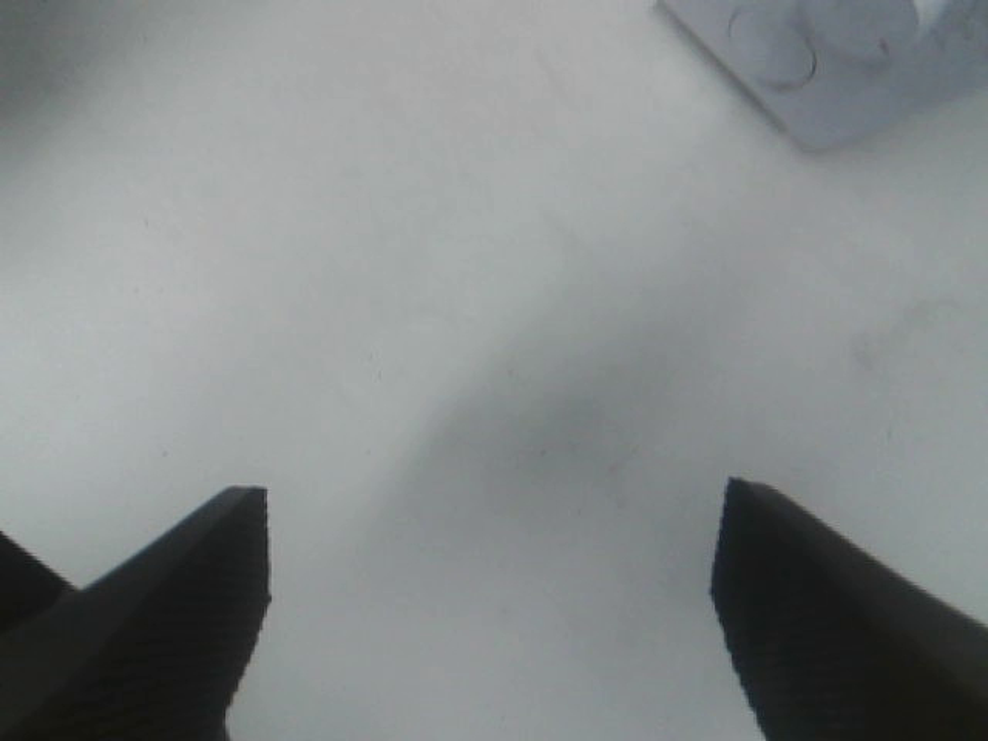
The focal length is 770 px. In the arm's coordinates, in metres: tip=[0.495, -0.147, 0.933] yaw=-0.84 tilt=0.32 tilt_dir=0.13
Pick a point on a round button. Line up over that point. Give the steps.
Round button: pixel (774, 53)
Going straight down, the gripper lands at: (394, 375)
Offset right in the image ≈ 0.127 m
Offset up in the image ≈ 0.117 m
Image right, in the arm's axes = (cos(yaw), sin(yaw)) = (cos(-0.84), sin(-0.84)) = (0.667, -0.745)
Image up, in the arm's axes = (-sin(yaw), cos(yaw)) = (0.745, 0.667)
Move = offset right * image right + offset up * image up = 0.127 * (0.667, -0.745) + 0.117 * (0.745, 0.667) = (0.172, -0.017) m
Target = tip + move = (0.495, -0.147) + (0.172, -0.017) = (0.667, -0.164) m
Distance to move = sqrt(0.172^2 + (-0.017)^2) = 0.173 m
Lined up to begin with (within 0.02 m)? 0.173 >= 0.02, so no
